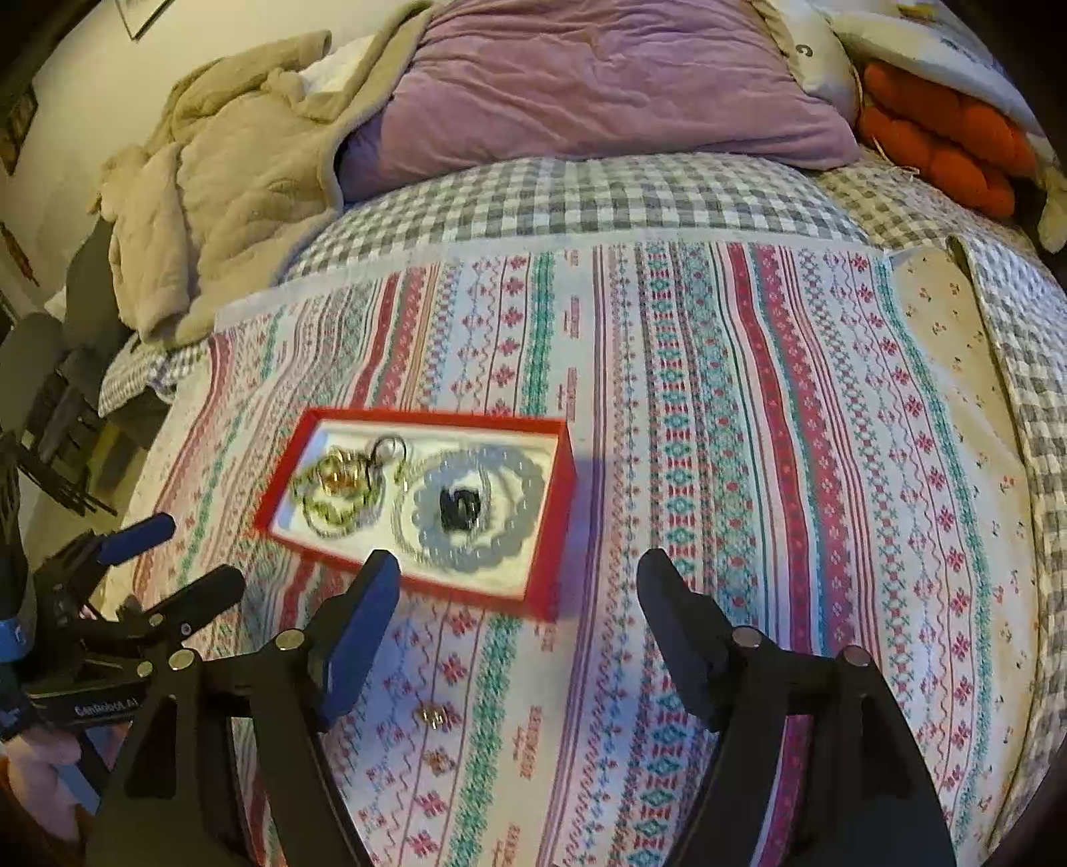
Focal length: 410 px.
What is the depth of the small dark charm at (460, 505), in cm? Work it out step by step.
True size ≈ 2.2 cm
Edges: (460, 488), (460, 531)
Size in the image = 531 − 488 = 43 px
Depth = focal length × true size ÷ size in the image = 410 × 2.2 ÷ 43 = 21.0 cm
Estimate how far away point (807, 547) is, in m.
0.187
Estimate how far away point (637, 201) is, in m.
0.342
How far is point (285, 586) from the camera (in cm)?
24.9
